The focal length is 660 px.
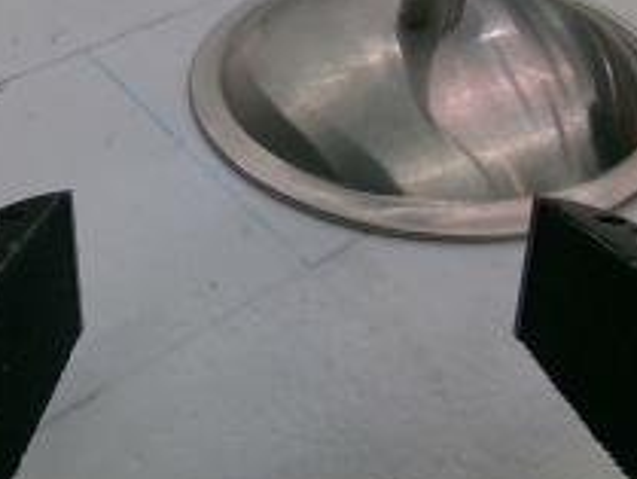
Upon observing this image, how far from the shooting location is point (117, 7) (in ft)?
0.807

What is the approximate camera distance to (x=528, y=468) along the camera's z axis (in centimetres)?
12.9

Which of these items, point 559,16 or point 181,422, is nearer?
point 181,422

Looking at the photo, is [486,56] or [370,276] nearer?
[370,276]

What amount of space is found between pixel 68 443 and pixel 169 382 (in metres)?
0.023

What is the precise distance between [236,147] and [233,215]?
0.078 ft

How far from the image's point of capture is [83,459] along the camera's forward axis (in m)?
0.125

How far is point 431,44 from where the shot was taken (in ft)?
0.681

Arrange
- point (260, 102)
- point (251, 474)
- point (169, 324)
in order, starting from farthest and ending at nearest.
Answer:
point (260, 102) → point (169, 324) → point (251, 474)

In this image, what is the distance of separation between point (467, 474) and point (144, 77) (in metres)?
0.154

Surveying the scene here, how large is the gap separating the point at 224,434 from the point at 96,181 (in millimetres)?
85

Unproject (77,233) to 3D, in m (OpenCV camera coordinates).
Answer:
(-0.062, -0.001, 0.165)

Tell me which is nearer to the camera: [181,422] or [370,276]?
[181,422]

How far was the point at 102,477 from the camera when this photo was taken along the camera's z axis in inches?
4.85

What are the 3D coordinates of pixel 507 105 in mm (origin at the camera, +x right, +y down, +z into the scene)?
(55, -40, 201)

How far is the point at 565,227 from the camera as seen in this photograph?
9.4 cm

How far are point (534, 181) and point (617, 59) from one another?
2.71 inches

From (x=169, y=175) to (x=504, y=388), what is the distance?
0.100 m

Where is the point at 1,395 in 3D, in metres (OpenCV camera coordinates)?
(-0.037, 0.018, 0.074)

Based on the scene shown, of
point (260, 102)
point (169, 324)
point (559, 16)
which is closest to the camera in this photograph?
point (169, 324)

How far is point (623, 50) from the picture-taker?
223mm

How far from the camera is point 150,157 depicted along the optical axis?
18.6 cm

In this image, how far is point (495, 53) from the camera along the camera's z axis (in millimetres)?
216
